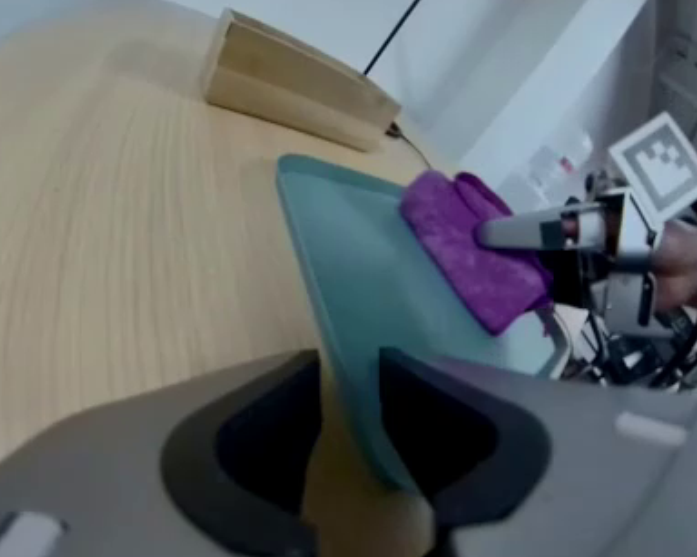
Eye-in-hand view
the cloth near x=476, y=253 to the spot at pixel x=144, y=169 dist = 25.4 centimeters
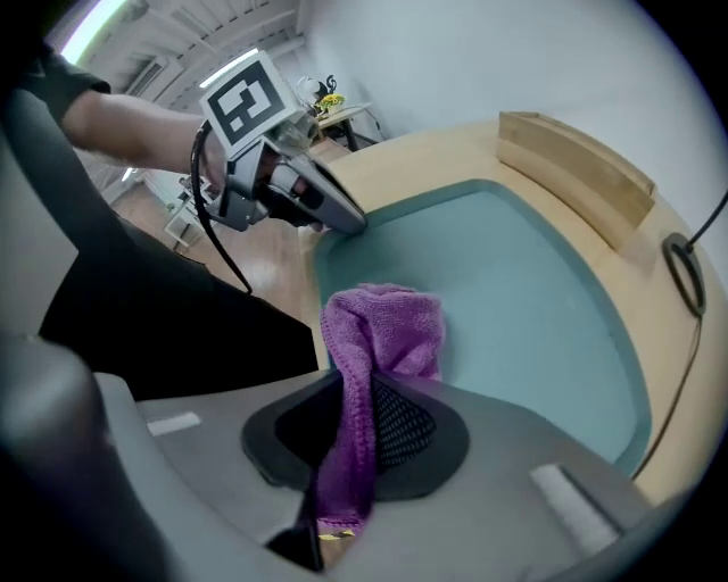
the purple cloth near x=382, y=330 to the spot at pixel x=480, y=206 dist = 17.6 centimeters
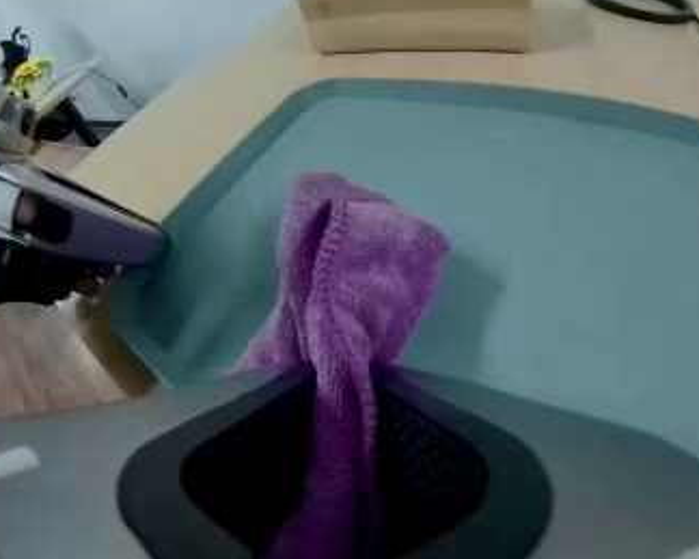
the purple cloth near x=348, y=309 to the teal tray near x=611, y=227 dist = 12.9 centimeters
